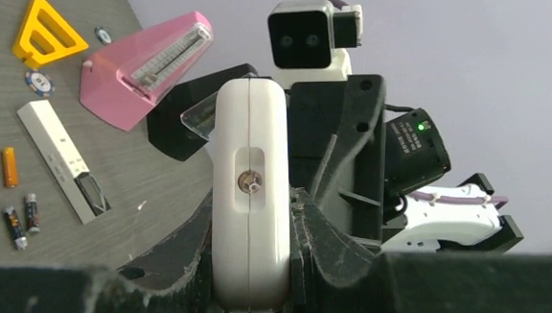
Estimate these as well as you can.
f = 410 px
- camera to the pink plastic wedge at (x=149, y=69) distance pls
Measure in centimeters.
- Approximately 58.2 centimeters.
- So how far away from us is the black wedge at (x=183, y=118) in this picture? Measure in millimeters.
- 679 millimeters, roughly.
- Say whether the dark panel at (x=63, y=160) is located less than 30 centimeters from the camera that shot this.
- no
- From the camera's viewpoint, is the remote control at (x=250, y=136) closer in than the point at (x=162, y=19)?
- yes
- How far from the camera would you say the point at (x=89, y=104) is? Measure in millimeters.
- Roughly 577 millimeters from the viewpoint.
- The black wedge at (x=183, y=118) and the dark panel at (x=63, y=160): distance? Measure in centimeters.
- About 24.2 centimeters apart.
